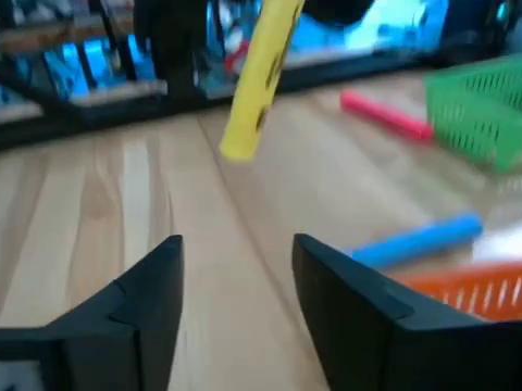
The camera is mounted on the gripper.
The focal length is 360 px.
Input: If this image were shown on a transparent display and viewed from its front, is the yellow marker located at <274, 27> to the left or right of the pink marker located at <412, 126>?
A. left B. right
Output: A
Input: If the yellow marker located at <274, 27> were picked up and set down right beside the pink marker located at <412, 126>, would it have moved mostly toward the camera or away from the camera?
A. toward the camera B. away from the camera
Output: B
Input: Using a depth slice that isolates whichever of the yellow marker located at <274, 27> and the pink marker located at <412, 126> is nearer, would the slice contain the pink marker located at <412, 126>?
A. no B. yes
Output: A
Input: When laying out callouts, which side of the pink marker located at <412, 126>, right or left, is nearer the gripper?
A. left B. right
Output: A
